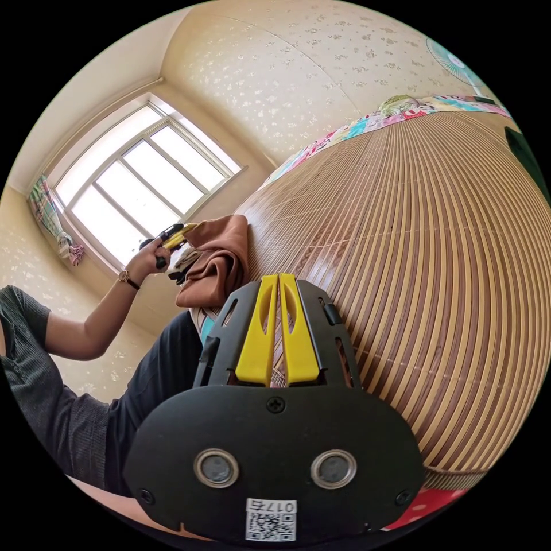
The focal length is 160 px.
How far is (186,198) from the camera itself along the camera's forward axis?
157.1 cm

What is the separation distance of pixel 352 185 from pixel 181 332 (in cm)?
52.3

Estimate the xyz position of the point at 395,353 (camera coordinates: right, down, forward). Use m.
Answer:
(0.063, 0.038, 0.064)

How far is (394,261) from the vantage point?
96 millimetres

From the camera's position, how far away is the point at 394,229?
110mm

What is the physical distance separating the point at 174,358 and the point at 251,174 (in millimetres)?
2075

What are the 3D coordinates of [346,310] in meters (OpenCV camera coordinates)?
(0.049, 0.020, 0.102)

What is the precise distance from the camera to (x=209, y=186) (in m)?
1.700

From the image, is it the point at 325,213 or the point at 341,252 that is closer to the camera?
the point at 341,252

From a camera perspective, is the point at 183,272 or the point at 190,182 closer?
the point at 183,272

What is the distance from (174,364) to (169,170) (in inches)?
83.73

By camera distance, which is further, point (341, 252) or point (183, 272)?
point (183, 272)

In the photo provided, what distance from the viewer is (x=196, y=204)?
1604 mm

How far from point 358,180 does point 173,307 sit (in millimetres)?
1882

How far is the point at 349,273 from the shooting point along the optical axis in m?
0.120

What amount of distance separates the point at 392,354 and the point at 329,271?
8.7 cm

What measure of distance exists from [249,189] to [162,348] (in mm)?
1915

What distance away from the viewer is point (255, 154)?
168.9cm

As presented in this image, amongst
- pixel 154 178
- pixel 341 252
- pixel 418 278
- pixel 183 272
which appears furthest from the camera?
pixel 154 178

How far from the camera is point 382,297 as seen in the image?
88mm

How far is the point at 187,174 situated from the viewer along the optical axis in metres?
1.511

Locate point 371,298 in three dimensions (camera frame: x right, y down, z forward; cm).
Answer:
(6.4, 1.1, 9.4)

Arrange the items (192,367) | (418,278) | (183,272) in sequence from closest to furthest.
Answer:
1. (418,278)
2. (192,367)
3. (183,272)
